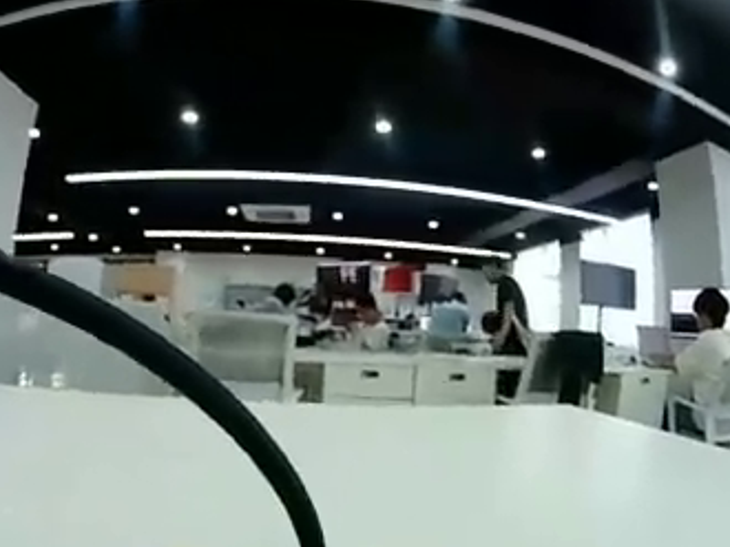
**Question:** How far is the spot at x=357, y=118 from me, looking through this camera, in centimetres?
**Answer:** 411.5 centimetres

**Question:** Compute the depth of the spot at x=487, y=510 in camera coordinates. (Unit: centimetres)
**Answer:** 26.8 centimetres

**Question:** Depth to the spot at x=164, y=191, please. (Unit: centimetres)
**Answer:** 461.5 centimetres

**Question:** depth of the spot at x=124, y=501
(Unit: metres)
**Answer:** 0.235 metres

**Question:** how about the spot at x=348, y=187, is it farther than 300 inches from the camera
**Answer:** no

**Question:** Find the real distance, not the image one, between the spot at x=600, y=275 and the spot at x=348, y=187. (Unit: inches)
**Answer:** 104.1 inches

